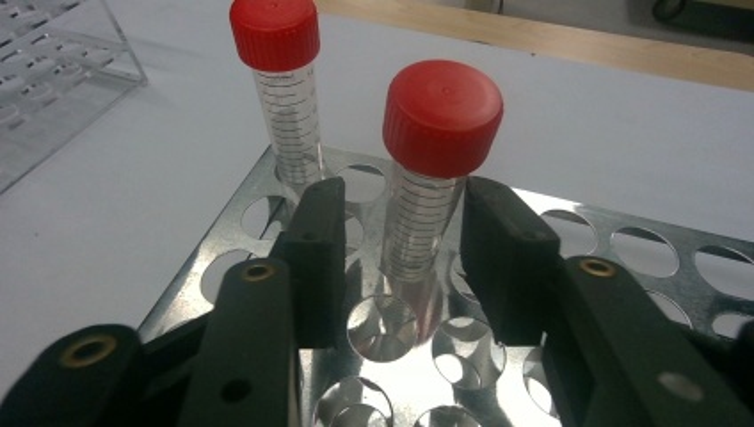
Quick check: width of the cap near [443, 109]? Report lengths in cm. Just about 1.9 cm.
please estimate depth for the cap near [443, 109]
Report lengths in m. It's about 0.065 m away.
